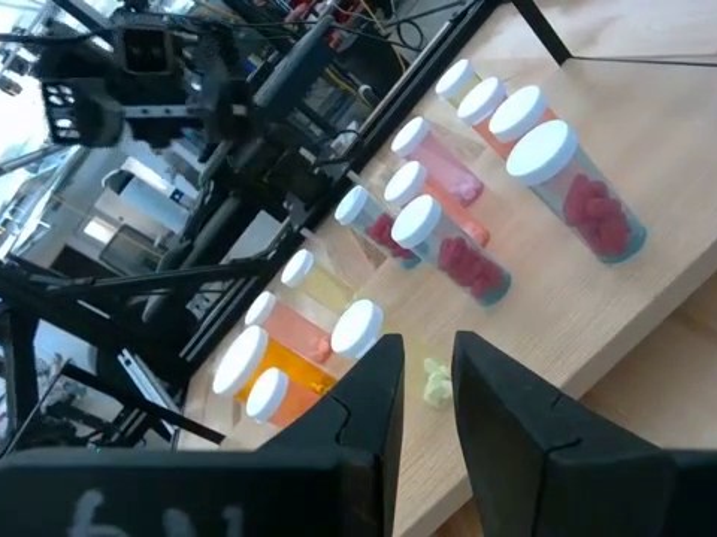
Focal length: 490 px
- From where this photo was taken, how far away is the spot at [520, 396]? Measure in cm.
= 7.0
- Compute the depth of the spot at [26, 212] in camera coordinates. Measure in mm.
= 4094
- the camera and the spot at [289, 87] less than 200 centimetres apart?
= Yes
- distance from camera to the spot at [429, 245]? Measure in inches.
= 8.8
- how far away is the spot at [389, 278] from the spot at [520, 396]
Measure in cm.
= 28.2
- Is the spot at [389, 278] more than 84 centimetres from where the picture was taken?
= No
